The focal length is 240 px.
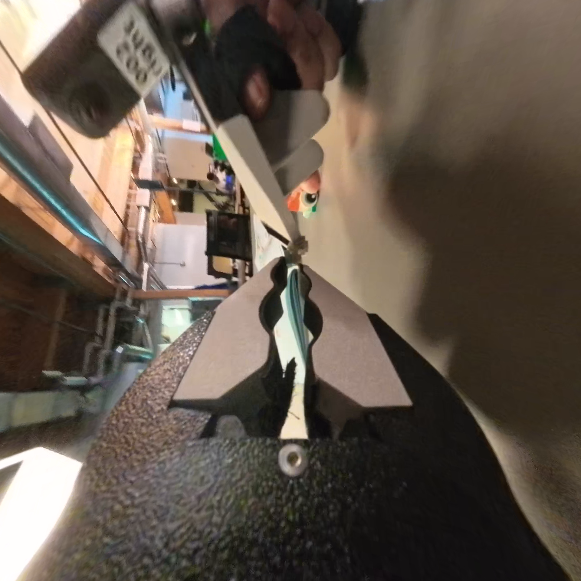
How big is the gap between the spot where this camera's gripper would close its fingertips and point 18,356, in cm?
463.6

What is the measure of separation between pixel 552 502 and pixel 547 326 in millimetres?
46

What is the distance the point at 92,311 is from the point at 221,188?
128.80 inches

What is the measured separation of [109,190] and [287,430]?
6168 mm

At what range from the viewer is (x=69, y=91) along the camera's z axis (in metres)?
0.139

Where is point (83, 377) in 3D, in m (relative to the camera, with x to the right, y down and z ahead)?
(-2.969, 1.250, 3.489)

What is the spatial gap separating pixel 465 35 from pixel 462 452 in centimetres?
12.9

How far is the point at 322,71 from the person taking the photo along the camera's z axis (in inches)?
5.80

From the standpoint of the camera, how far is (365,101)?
0.471ft

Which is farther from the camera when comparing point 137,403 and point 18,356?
point 18,356

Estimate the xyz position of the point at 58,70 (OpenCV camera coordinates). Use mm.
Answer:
(-126, -120, 133)

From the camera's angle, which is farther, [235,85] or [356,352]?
[235,85]

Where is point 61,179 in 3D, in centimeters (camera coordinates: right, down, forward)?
(-255.0, -123.6, 271.6)

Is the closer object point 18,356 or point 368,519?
point 368,519

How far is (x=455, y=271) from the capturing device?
89 mm

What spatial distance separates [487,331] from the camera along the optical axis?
0.079m

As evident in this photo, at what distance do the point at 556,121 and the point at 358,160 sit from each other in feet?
0.335

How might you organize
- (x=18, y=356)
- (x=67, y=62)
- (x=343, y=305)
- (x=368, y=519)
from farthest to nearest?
(x=18, y=356) → (x=67, y=62) → (x=343, y=305) → (x=368, y=519)

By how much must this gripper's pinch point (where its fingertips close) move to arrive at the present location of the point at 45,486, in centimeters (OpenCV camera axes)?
(-45.3, 37.8, 29.9)

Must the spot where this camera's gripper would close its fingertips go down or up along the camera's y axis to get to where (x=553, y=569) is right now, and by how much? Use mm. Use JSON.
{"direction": "down", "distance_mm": 61}

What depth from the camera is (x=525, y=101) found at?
68 millimetres

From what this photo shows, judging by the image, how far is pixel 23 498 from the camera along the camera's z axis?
39.4 cm

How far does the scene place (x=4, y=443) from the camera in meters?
2.637

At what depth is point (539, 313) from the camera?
66mm

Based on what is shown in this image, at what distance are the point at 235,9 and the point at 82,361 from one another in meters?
5.303

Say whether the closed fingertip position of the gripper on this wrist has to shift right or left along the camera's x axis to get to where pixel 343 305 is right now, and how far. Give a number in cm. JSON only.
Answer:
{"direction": "right", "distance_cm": 2.1}

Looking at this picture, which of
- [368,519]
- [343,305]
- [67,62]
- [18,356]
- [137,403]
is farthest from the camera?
[18,356]
